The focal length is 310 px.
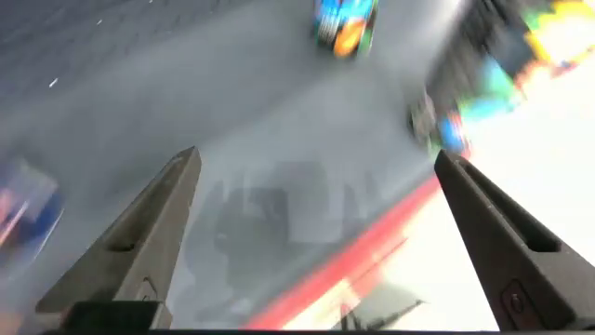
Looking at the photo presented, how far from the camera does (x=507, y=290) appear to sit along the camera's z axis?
85 mm

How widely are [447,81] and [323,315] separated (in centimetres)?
19.9

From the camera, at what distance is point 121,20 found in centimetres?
29.8

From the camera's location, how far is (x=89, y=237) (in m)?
0.230

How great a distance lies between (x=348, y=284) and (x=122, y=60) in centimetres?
31.9

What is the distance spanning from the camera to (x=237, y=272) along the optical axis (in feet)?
0.712

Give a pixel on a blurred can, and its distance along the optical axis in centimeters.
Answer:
[344, 22], 28.9 centimeters

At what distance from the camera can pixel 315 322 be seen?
0.212m

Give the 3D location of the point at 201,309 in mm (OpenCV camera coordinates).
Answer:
(-66, 92, 206)

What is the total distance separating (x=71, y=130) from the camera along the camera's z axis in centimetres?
27.9

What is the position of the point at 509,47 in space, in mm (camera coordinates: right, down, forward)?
(128, -76, 180)

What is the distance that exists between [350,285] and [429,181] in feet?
0.345

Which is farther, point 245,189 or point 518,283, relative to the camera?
point 245,189

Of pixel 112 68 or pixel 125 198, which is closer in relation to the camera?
pixel 125 198

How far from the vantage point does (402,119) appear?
10.93 inches

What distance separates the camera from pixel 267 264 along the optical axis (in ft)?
0.719

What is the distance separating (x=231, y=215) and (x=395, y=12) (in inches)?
11.95

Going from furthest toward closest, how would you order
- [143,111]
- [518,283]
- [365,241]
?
[143,111] → [365,241] → [518,283]
